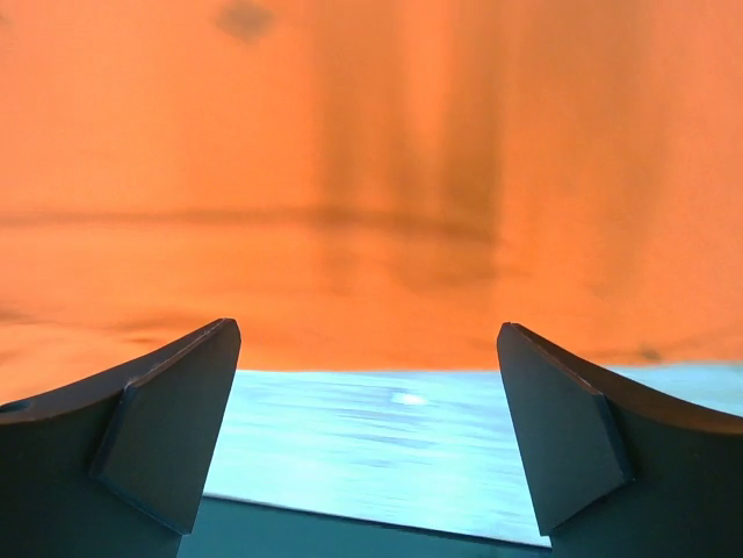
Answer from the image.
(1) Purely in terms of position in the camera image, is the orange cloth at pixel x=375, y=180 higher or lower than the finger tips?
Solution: The orange cloth at pixel x=375, y=180 is higher in the camera image.
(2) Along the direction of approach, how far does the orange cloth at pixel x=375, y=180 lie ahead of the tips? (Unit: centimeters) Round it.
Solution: The forward offset of the orange cloth at pixel x=375, y=180 from the gripper's fingertips along the gripper's pointing direction is 9 centimeters.
